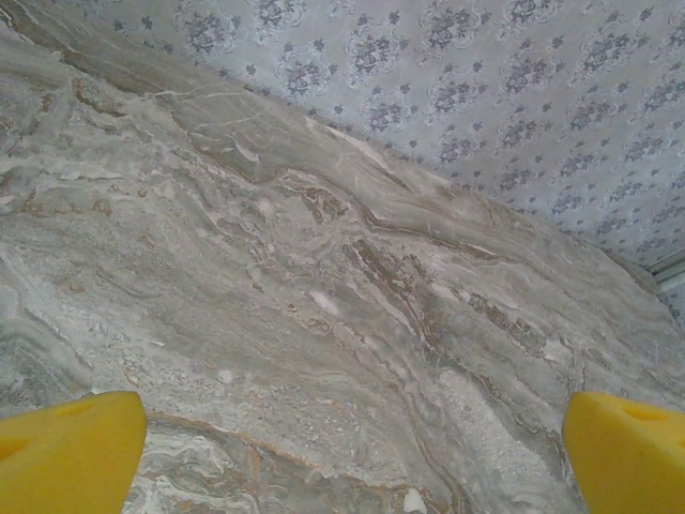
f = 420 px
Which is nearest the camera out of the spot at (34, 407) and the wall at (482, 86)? the spot at (34, 407)
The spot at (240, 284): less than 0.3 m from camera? no
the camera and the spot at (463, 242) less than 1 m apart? yes
